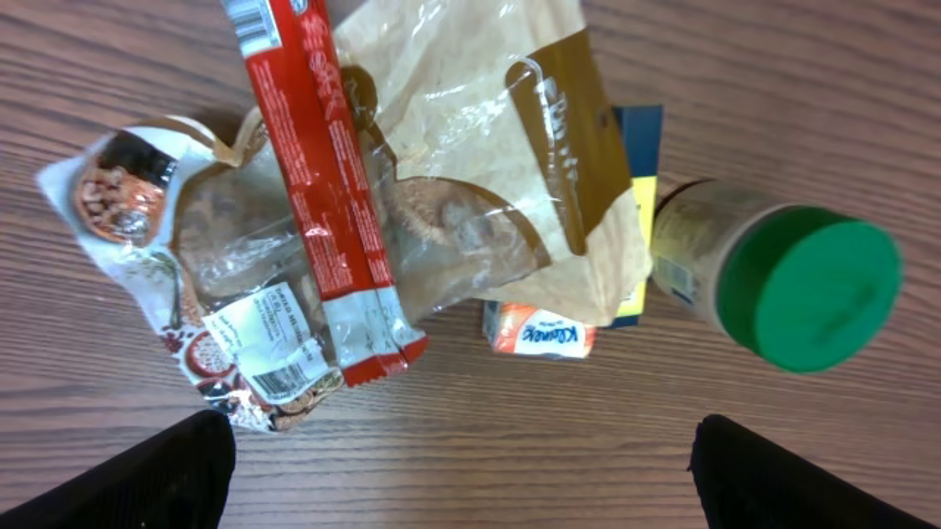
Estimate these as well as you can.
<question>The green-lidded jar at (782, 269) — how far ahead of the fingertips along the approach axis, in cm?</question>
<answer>8.9 cm.</answer>
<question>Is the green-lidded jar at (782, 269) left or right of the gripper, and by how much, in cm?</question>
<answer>For the green-lidded jar at (782, 269): 11.8 cm right.</answer>
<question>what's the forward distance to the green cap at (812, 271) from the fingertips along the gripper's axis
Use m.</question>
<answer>The green cap at (812, 271): 0.091 m.</answer>
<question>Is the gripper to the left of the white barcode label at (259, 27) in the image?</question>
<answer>nope</answer>
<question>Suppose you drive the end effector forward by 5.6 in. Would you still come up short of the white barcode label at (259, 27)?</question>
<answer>nope</answer>
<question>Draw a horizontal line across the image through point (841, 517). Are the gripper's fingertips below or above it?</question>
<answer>The gripper's fingertips appear above point (841, 517) in the image.</answer>
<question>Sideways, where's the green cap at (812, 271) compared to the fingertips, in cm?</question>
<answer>My estimate is 13.1 cm right.</answer>
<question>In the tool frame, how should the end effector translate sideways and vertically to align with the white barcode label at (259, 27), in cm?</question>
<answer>Shift 6.5 cm left and 7.7 cm up.</answer>
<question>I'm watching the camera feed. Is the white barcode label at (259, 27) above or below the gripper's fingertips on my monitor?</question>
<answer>In the camera image, the white barcode label at (259, 27) is above the gripper's fingertips.</answer>
